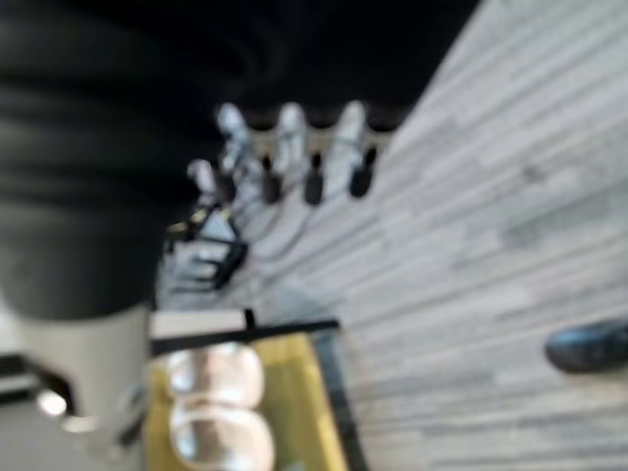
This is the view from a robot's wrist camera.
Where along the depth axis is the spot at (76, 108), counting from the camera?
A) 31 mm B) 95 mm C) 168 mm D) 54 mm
D) 54 mm
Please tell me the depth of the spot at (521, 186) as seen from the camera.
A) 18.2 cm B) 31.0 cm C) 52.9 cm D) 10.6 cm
C) 52.9 cm
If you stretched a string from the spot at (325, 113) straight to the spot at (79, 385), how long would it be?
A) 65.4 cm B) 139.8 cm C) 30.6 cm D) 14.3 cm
D) 14.3 cm
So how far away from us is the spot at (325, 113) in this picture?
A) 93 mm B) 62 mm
A) 93 mm
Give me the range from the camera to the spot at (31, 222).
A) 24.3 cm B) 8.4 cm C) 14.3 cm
B) 8.4 cm
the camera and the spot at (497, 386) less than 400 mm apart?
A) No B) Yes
A) No
